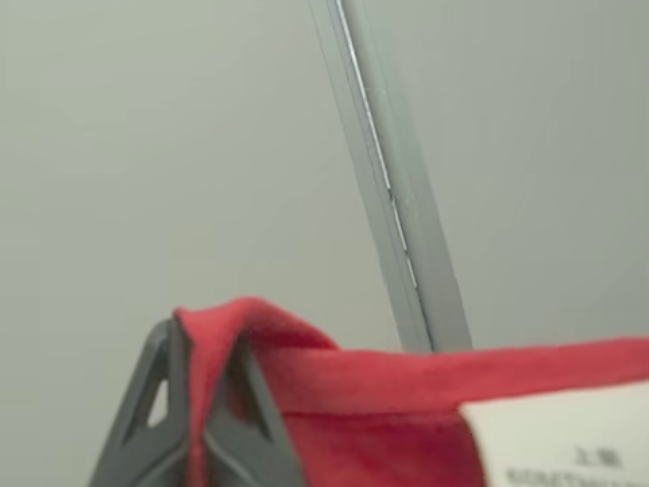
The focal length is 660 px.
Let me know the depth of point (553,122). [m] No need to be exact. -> Approximately 0.72m
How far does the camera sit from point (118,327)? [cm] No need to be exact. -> Approximately 59cm
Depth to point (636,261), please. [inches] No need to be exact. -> Approximately 29in
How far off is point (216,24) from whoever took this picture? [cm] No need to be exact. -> Approximately 64cm
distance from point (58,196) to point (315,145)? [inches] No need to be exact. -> Approximately 10in
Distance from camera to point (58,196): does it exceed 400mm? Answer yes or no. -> Yes
